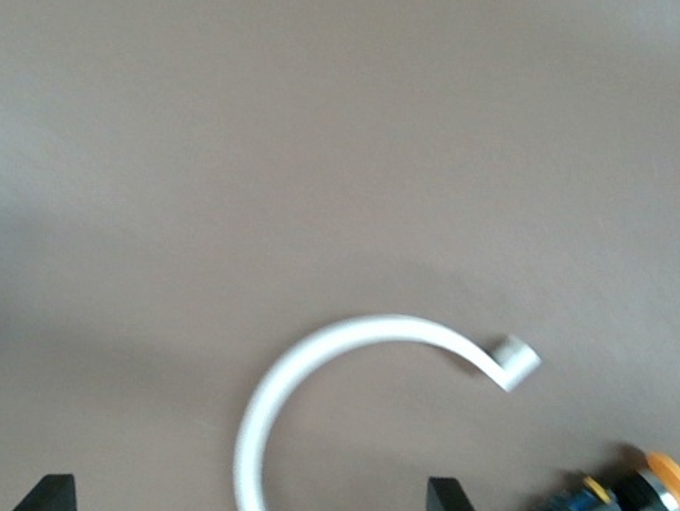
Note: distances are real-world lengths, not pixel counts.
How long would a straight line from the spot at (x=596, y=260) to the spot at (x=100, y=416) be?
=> ~11.3 in.
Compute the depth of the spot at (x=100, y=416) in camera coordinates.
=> ~12.4 in.
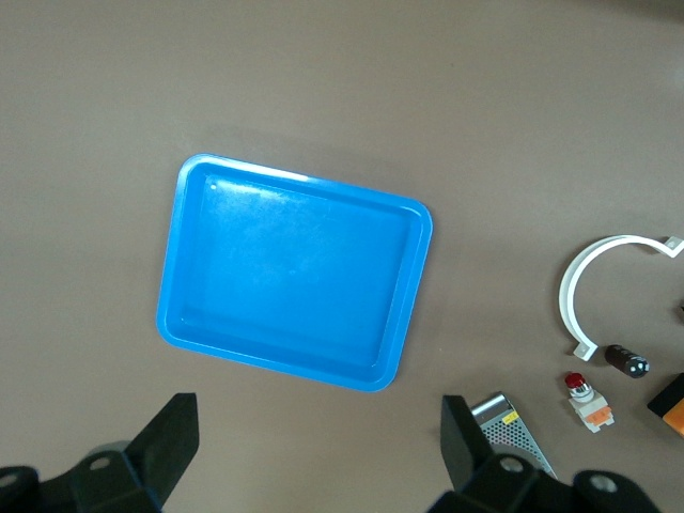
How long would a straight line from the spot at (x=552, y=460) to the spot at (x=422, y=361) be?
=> ~9.5 in.
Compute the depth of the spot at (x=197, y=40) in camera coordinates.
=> ~21.0 in.
